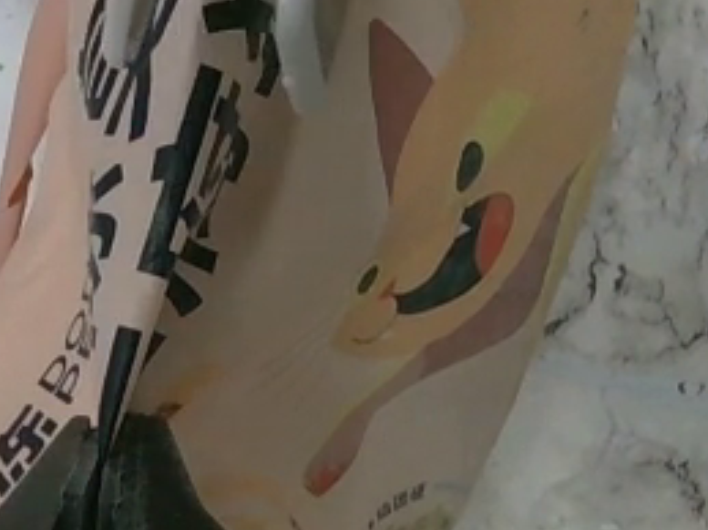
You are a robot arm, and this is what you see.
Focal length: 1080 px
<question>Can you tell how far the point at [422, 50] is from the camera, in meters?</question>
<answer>Looks like 0.176 meters.</answer>
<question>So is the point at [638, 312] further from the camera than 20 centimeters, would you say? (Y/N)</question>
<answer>Y</answer>
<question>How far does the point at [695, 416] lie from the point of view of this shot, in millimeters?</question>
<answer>Somewhere near 284 millimeters.</answer>
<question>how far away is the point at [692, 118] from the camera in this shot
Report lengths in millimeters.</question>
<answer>About 292 millimeters.</answer>
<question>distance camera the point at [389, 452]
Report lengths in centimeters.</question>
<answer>It's 21.6 centimeters away.</answer>
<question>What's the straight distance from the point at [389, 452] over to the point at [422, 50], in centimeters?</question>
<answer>Best guess: 8.1 centimeters.</answer>
